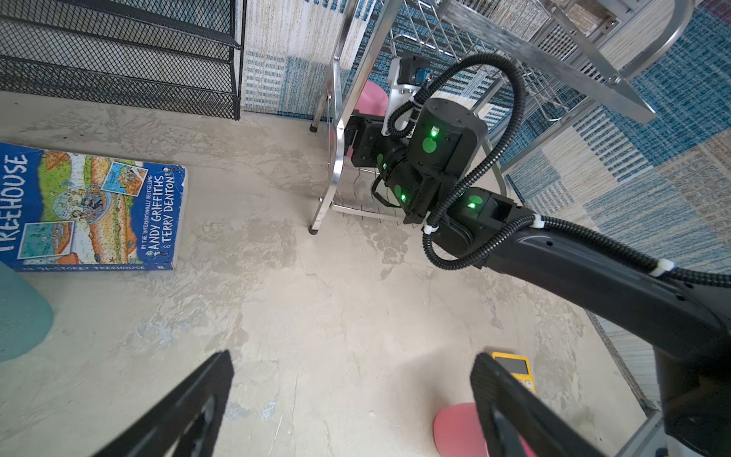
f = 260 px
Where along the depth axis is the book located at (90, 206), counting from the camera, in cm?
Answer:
29.8
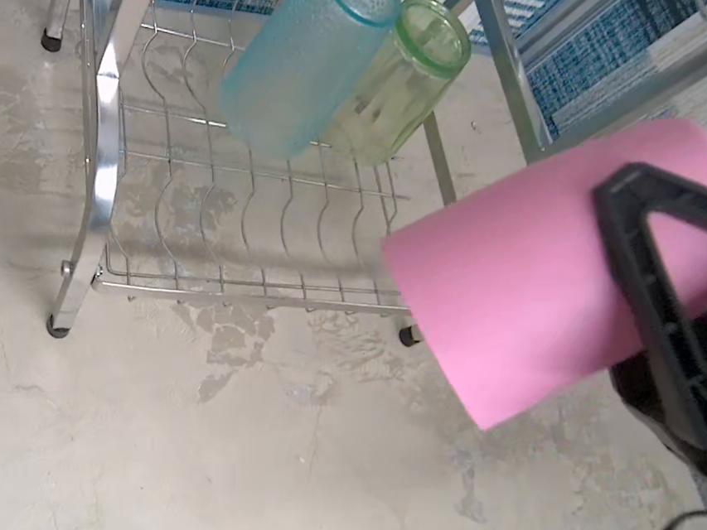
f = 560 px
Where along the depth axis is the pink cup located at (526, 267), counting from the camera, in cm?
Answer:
22.5
